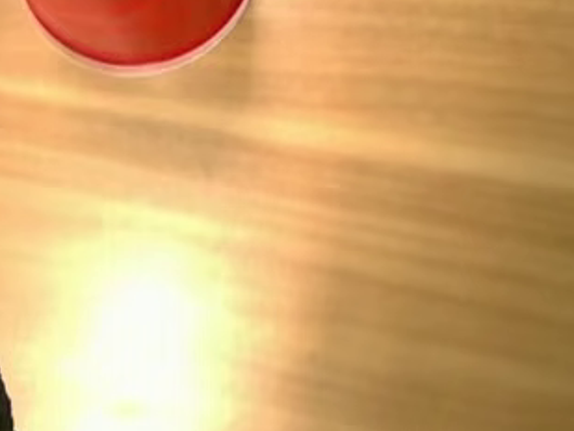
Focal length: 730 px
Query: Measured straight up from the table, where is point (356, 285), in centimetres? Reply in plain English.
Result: Its height is 0.0 centimetres.
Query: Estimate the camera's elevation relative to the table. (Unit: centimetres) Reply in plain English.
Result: It's 27.5 centimetres up.
